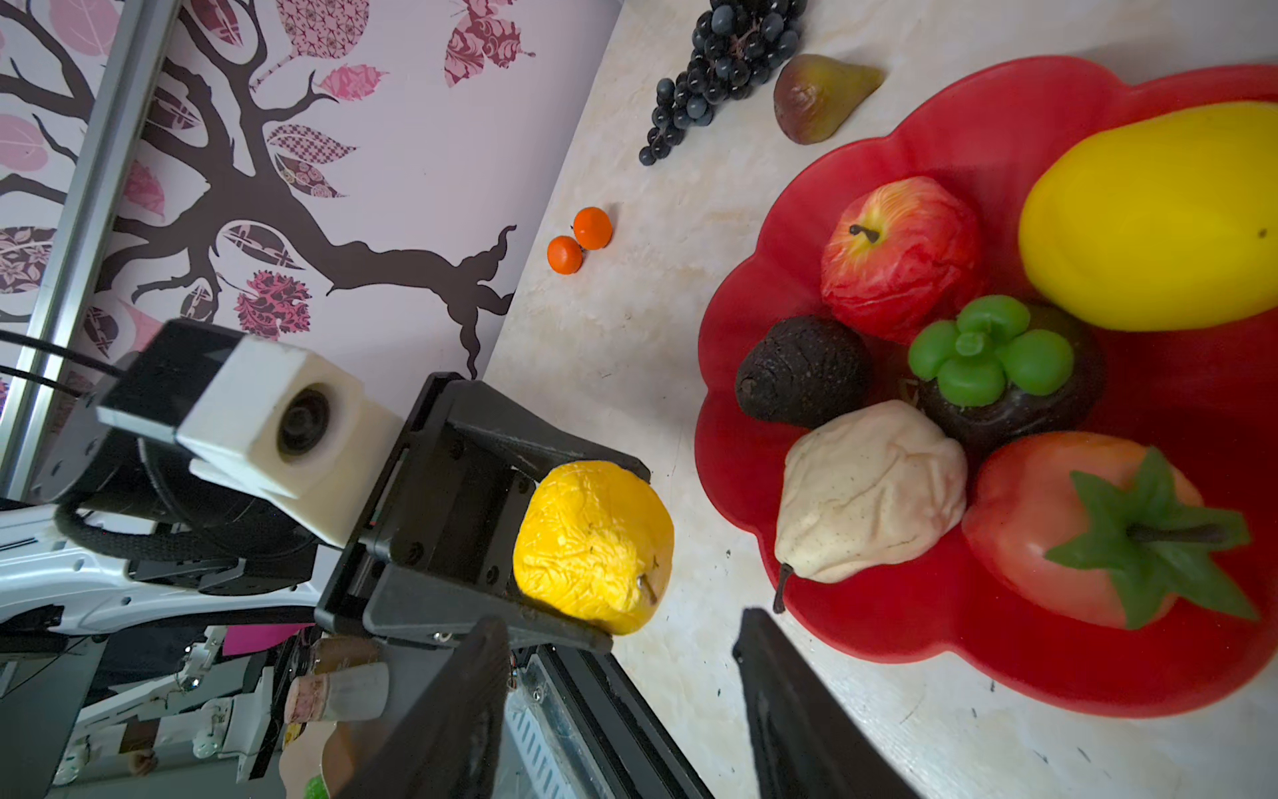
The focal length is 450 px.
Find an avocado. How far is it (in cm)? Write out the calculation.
Location: (803, 378)
Edge pixels: (743, 361), (871, 382)
Span in pixels = sqrt((871 - 743)**2 + (382 - 361)**2) = 130 px
Actual span ~ 6.5 cm
Distance = focal length * actual span / span in pixels = 450 * 6.5 / 130 = 22.5 cm
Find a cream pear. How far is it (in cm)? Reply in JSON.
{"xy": [870, 490], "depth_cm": 18.6}
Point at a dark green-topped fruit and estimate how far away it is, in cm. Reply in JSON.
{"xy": [995, 372], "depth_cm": 17.0}
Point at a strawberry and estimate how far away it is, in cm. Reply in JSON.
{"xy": [1078, 525], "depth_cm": 13.8}
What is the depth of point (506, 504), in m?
0.21
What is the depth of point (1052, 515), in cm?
14.3
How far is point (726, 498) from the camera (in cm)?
25.8
